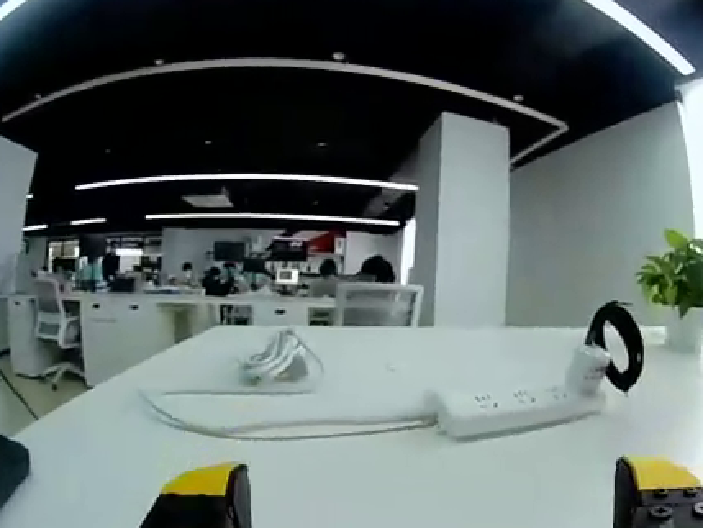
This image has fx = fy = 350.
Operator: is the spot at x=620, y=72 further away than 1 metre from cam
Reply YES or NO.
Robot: YES.
